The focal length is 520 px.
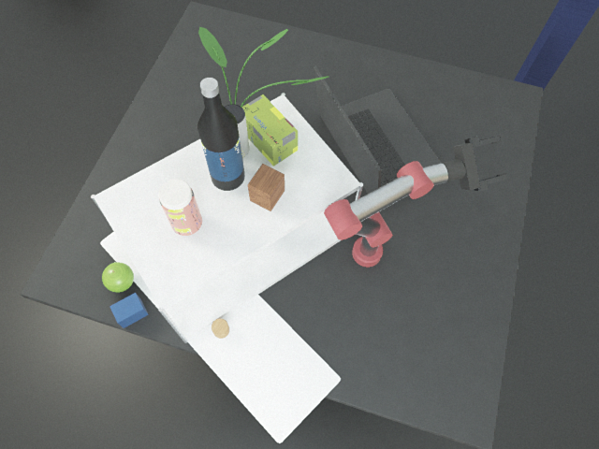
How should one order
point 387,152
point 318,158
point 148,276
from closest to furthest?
point 148,276
point 318,158
point 387,152

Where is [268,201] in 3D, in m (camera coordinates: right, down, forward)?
(-0.065, -0.048, 1.076)

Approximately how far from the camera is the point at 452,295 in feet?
4.341

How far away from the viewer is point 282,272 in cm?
132.2

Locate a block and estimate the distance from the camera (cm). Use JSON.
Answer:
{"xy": [128, 311], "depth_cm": 124.0}

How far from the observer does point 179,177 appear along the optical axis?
45.24 inches

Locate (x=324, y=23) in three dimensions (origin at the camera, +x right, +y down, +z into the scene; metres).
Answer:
(0.132, -1.065, 2.737)

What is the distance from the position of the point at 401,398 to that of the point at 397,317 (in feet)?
0.641

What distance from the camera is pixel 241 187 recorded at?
114.0cm

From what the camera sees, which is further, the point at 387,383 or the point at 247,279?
the point at 247,279

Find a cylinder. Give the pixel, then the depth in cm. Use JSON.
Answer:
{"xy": [220, 328], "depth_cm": 123.8}

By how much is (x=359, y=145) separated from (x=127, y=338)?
1.254 m

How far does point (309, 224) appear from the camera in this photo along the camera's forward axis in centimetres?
138.3

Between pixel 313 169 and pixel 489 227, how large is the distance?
1.849ft

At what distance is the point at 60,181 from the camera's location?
229.1cm

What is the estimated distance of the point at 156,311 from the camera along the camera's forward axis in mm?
1291

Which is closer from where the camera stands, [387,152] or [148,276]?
[148,276]

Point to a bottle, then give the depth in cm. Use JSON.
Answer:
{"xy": [220, 139], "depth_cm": 96.7}

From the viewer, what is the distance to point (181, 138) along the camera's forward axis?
1.520 metres

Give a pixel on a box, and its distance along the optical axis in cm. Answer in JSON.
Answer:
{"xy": [270, 130], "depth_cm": 111.5}

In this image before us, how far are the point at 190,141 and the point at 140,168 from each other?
0.535 feet
